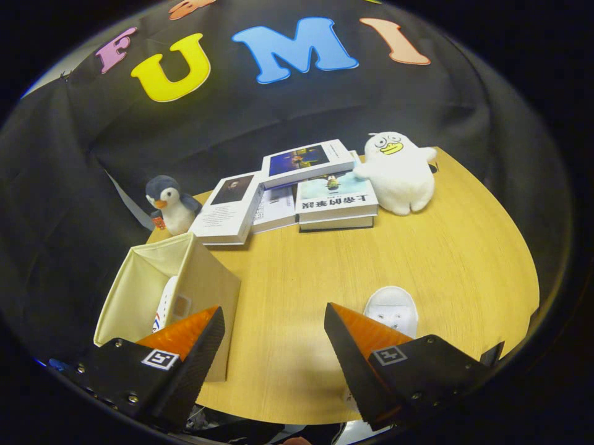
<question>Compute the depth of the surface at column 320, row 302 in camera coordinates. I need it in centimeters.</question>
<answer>33.5 centimeters.</answer>
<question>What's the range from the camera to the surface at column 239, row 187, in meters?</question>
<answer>0.585 meters.</answer>
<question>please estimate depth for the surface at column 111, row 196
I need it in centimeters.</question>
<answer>78.1 centimeters.</answer>
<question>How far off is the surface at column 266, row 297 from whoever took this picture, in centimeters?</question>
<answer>37.0 centimeters.</answer>
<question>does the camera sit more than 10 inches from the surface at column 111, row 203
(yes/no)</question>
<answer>Yes.</answer>
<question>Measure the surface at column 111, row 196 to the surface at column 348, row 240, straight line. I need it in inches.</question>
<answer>48.2 inches.</answer>
